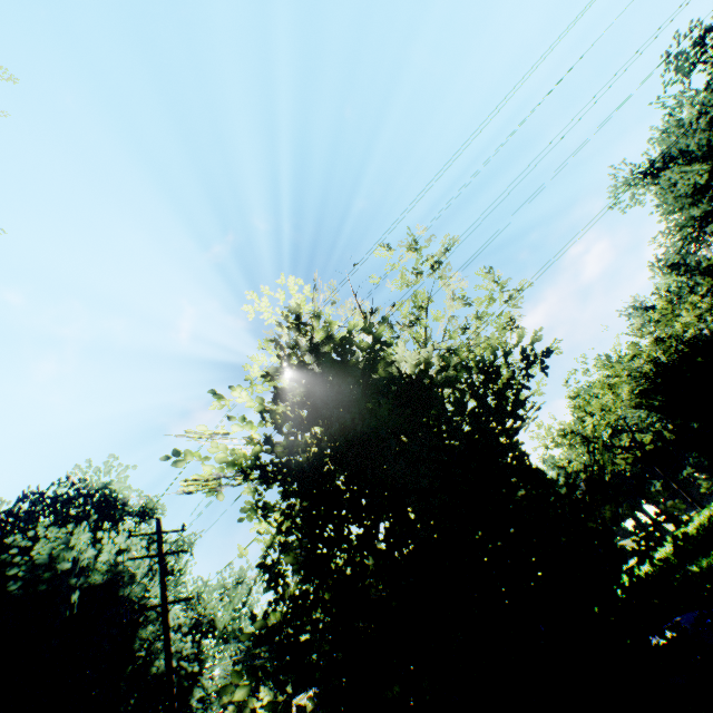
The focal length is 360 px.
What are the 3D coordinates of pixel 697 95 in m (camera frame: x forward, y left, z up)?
(38.00, -36.40, 27.85)

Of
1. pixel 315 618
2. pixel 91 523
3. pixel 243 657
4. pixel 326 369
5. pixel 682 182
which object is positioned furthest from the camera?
pixel 682 182

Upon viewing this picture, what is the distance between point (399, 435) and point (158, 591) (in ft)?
79.4

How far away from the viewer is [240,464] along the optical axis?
3.83 meters

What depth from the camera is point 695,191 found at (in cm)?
3897

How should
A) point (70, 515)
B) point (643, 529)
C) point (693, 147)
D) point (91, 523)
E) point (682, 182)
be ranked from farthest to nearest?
1. point (693, 147)
2. point (682, 182)
3. point (91, 523)
4. point (70, 515)
5. point (643, 529)

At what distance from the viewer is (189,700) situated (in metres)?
26.5

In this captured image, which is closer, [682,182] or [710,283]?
[682,182]

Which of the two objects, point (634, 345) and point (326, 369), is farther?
point (634, 345)

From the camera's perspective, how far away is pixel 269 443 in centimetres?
365

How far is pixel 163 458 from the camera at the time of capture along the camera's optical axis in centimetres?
366

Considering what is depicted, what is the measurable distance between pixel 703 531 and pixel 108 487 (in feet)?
171

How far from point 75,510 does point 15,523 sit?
824 cm

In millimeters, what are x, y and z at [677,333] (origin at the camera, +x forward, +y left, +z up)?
(39844, -35922, 2552)

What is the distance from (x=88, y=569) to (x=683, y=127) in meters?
68.1

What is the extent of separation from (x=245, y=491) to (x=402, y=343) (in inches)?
98.6

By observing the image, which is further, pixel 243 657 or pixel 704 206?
pixel 704 206

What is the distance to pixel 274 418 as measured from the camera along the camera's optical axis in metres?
3.67

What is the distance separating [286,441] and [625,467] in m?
76.3

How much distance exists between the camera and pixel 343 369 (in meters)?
3.73

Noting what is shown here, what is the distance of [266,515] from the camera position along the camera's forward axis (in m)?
3.47

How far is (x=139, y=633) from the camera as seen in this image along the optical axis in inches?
779

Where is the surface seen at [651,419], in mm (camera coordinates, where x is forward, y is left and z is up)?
(44156, -36498, -7796)
